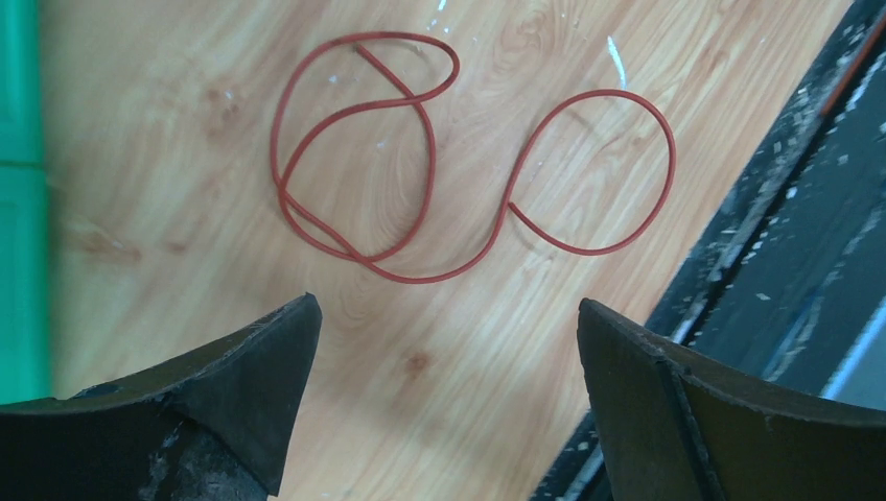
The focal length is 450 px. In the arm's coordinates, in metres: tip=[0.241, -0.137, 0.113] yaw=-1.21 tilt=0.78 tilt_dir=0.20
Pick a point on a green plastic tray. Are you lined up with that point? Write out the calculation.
Green plastic tray: pixel (23, 176)
Going straight down, the gripper lands at: (418, 262)
Offset right in the picture ≈ -0.164 m
Offset up in the picture ≈ 0.044 m
Picture right, in the arm's axes = (cos(yaw), sin(yaw)) = (cos(-1.21), sin(-1.21)) = (0.353, -0.936)
Picture up, in the arm's axes = (-sin(yaw), cos(yaw)) = (0.936, 0.353)
Move = offset right × picture right + offset up × picture up = -0.164 × (0.353, -0.936) + 0.044 × (0.936, 0.353) = (-0.017, 0.169) m
Target = tip + move = (0.241, -0.137) + (-0.017, 0.169) = (0.224, 0.032) m
Distance to move = √((-0.017)² + 0.169²) = 0.170 m
Lined up (within 0.02 m)? 0.170 ≥ 0.02, so no
